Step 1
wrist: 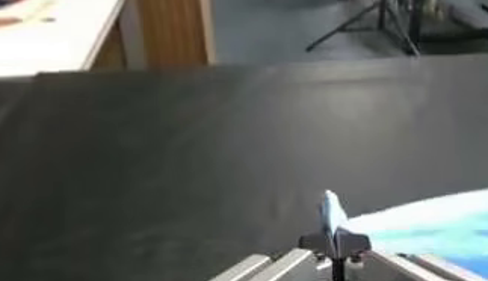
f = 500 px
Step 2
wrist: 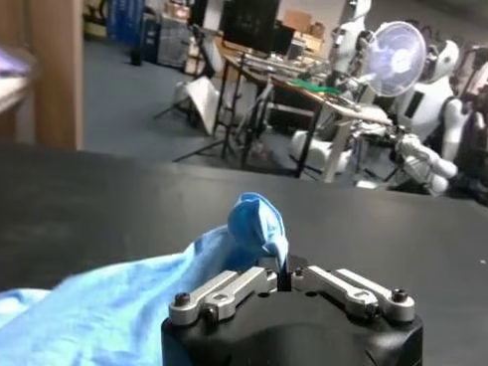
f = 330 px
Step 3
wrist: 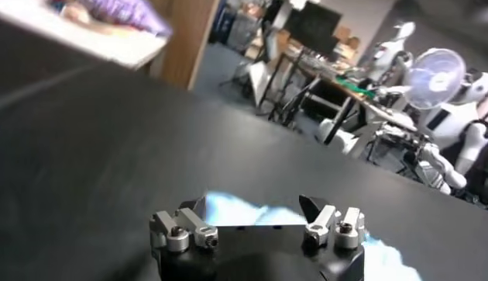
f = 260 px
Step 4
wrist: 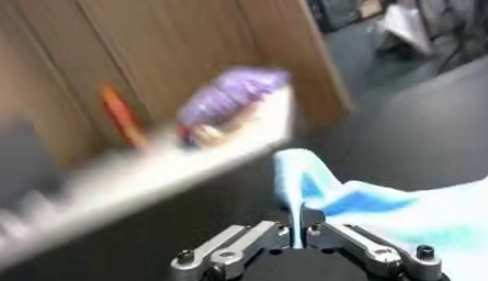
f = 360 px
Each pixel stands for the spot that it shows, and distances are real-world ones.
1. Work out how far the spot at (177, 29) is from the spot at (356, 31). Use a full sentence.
Measured point to point, the spot at (177, 29) and the spot at (356, 31) are 4378mm apart.
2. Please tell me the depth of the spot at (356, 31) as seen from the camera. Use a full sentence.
The spot at (356, 31) is at a depth of 5101mm.
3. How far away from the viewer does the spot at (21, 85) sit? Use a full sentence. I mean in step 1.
From where the picture was taken, the spot at (21, 85) is about 520mm away.
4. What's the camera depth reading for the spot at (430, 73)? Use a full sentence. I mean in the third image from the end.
The depth of the spot at (430, 73) is 1819mm.
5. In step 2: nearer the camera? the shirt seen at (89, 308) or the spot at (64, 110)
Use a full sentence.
When the shirt seen at (89, 308) and the spot at (64, 110) are compared by distance to the camera, the closer is the shirt seen at (89, 308).
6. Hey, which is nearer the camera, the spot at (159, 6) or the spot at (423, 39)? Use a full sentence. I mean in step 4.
Comparing how far the spot at (159, 6) and the spot at (423, 39) are from the camera, the nearer is the spot at (159, 6).
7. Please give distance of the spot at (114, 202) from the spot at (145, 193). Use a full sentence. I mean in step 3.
The spot at (114, 202) and the spot at (145, 193) are 32mm apart.
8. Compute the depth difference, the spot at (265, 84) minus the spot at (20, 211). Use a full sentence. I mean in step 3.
From the viewpoint, the spot at (265, 84) is farther than the spot at (20, 211) by approximately 3162mm.
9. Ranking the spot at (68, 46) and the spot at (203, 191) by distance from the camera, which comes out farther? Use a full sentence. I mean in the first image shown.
Of the spot at (68, 46) and the spot at (203, 191), the one with the larger depth is the spot at (68, 46).
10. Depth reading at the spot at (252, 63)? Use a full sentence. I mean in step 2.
The depth of the spot at (252, 63) is 2823mm.
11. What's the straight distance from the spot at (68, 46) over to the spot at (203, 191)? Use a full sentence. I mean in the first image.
A straight line from the spot at (68, 46) to the spot at (203, 191) would be 337mm long.
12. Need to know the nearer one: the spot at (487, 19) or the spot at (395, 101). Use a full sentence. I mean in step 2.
When the spot at (487, 19) and the spot at (395, 101) are compared by distance to the camera, the closer is the spot at (395, 101).
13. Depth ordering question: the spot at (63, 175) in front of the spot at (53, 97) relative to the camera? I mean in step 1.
Yes
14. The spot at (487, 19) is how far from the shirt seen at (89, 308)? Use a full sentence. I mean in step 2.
The straight-line distance between the shirt seen at (89, 308) and the spot at (487, 19) is 7277mm.
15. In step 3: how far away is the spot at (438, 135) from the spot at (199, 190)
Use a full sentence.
The straight-line distance between the spot at (199, 190) and the spot at (438, 135) is 2018mm.
